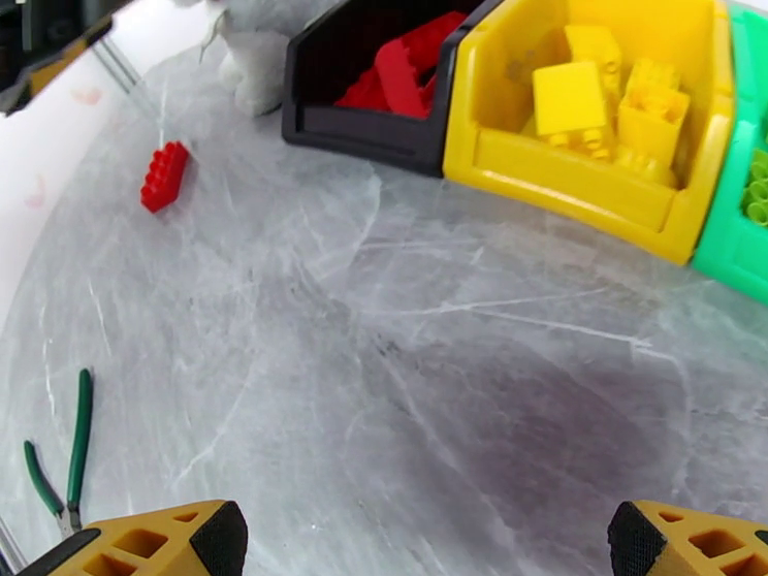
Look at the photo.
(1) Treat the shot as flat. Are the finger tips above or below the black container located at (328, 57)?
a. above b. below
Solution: b.
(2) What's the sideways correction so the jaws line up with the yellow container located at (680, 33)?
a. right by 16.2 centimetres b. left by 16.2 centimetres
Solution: a.
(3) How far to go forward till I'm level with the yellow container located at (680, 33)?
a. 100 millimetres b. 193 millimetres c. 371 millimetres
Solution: b.
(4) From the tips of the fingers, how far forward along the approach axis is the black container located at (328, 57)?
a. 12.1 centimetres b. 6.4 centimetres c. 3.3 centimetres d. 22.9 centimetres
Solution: d.
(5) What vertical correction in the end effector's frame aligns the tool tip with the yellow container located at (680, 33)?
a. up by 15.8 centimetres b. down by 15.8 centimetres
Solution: a.
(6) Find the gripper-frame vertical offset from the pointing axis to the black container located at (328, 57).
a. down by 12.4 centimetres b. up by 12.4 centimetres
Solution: b.
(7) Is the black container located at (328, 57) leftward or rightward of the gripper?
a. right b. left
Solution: b.
